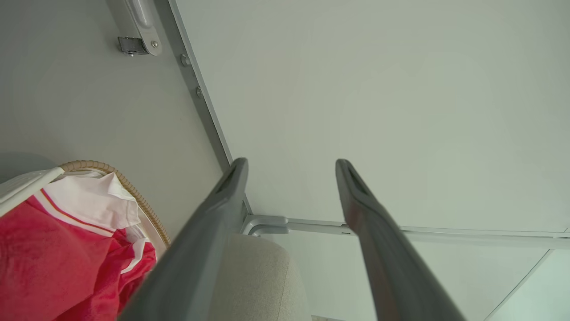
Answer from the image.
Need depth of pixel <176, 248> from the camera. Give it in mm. 62
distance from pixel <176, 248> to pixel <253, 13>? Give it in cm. 57
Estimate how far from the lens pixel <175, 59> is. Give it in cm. 63
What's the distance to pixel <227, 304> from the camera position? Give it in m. 0.51
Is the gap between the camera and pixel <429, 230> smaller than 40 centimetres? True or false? false
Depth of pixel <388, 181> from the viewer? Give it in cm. 71
